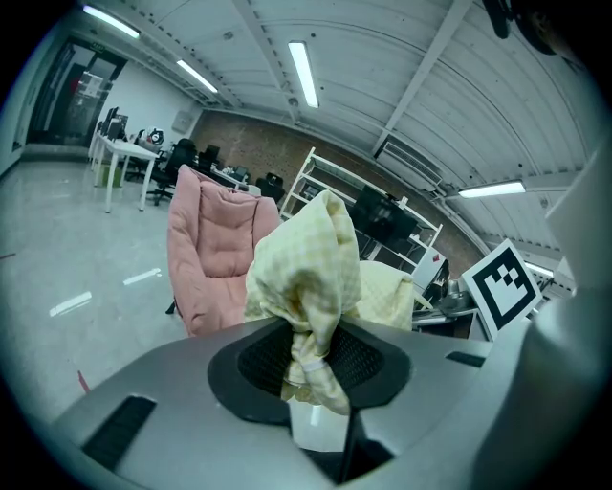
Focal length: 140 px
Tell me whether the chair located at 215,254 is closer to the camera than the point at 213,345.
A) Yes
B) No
B

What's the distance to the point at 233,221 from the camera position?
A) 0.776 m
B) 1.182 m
A

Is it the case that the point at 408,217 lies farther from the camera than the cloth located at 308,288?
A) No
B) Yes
B

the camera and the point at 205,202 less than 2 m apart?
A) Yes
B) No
A

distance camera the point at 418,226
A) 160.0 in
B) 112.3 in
B

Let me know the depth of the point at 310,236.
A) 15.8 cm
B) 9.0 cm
B

